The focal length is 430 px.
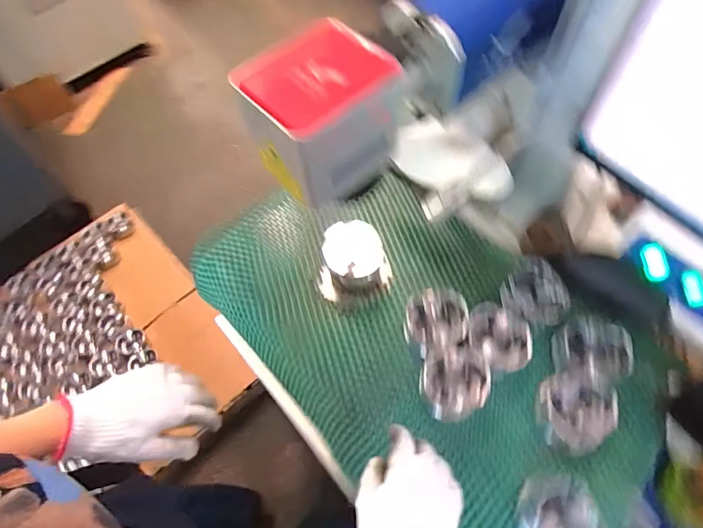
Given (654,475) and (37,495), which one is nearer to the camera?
(37,495)

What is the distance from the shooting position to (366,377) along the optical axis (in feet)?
2.001

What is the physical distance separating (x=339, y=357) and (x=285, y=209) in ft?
0.936

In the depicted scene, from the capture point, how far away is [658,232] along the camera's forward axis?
2.188ft

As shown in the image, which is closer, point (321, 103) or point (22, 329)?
point (321, 103)

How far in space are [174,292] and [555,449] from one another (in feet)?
3.998

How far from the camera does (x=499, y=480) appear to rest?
0.539 metres

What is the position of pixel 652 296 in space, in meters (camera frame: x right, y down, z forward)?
(0.442, 0.047, 0.626)

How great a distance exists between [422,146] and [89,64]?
6.660 ft

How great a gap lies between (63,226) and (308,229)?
127.0 cm

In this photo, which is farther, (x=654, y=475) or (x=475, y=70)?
(x=654, y=475)

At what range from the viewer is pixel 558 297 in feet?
2.071

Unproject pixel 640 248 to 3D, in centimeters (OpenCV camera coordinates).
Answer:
(44.7, -2.4, 66.0)

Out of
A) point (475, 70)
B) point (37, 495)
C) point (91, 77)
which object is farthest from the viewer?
point (91, 77)

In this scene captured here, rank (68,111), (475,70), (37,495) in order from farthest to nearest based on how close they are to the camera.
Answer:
(68,111)
(475,70)
(37,495)

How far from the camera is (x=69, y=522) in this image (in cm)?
25.3

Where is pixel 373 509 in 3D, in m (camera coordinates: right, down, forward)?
(0.021, 0.227, 0.395)

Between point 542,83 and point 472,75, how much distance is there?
94 mm

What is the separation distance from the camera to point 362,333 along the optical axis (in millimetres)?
641

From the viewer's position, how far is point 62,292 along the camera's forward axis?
1.358 meters

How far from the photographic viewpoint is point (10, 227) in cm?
149.6

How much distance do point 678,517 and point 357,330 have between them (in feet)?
1.498

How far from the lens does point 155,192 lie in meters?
1.890
